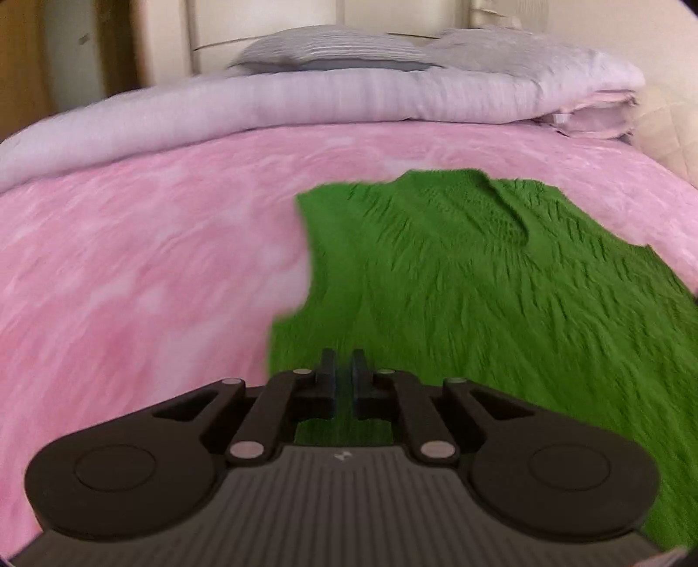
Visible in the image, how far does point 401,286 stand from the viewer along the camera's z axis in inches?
8.42

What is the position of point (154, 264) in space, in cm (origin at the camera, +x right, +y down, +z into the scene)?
(-15.6, -1.4, 24.1)

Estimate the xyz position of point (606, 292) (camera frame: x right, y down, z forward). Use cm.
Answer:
(21.2, 0.9, 20.2)

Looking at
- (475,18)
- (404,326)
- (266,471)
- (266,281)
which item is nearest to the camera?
(266,471)

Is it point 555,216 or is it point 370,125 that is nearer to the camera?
point 555,216

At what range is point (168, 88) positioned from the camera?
45.6cm

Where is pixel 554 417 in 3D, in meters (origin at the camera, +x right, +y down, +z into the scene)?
(0.052, 0.033, 0.064)

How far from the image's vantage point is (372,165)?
39.3 cm

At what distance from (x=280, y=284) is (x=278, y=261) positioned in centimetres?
2.7

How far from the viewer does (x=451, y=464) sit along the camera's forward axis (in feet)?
0.186

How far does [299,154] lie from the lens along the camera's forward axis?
1.374ft

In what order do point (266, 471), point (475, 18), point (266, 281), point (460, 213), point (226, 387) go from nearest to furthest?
point (266, 471), point (226, 387), point (266, 281), point (460, 213), point (475, 18)

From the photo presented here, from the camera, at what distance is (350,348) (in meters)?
0.177

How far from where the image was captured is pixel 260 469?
0.055 m

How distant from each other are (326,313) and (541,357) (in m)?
0.134

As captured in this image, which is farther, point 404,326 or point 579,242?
point 579,242

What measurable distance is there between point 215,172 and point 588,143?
0.813 metres

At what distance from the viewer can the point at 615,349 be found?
15.9 cm

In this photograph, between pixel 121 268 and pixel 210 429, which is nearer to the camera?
pixel 210 429

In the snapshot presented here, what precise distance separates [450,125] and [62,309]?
0.648 metres

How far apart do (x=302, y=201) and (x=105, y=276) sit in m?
0.195

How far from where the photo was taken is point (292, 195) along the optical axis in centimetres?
32.8

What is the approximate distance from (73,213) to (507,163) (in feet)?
2.018
